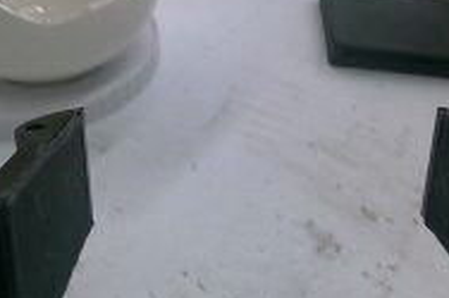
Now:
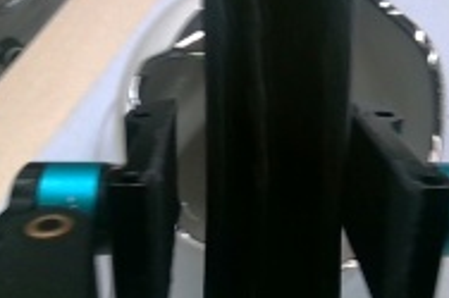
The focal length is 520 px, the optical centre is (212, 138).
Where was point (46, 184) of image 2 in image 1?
on the gripper
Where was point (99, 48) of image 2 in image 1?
out of view
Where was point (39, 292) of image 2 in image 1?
on the gripper
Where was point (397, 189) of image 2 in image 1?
on the gripper
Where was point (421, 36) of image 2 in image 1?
out of view
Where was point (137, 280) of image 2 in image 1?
on the gripper
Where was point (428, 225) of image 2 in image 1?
on the gripper
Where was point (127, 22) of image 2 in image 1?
out of view
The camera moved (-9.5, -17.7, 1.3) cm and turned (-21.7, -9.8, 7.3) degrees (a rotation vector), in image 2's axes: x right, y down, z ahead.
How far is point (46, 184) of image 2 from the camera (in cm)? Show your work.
In image 1: it moves with the camera, so can't triangulate
Depth ≈ 8.9 cm
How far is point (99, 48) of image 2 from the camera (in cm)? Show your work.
In image 1: out of view, so can't triangulate
Depth ≈ 35.3 cm
